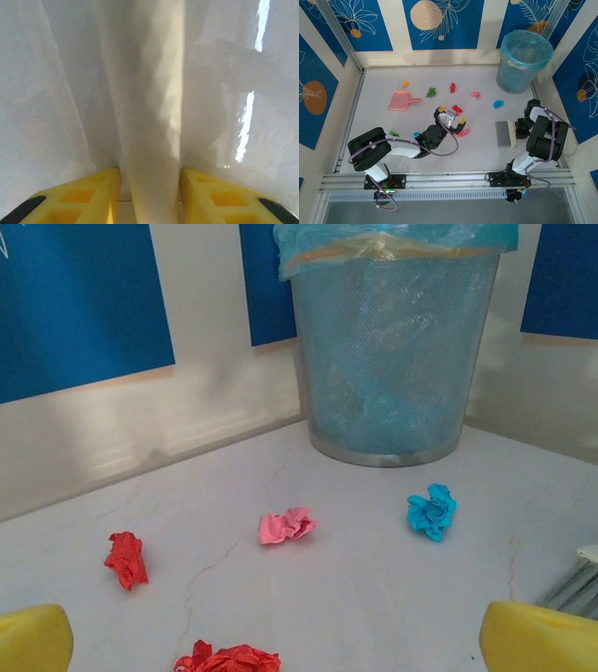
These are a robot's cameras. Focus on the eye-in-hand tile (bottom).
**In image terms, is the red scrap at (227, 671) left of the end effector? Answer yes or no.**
Yes

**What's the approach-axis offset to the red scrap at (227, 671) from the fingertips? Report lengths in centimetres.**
Around 11.2 centimetres

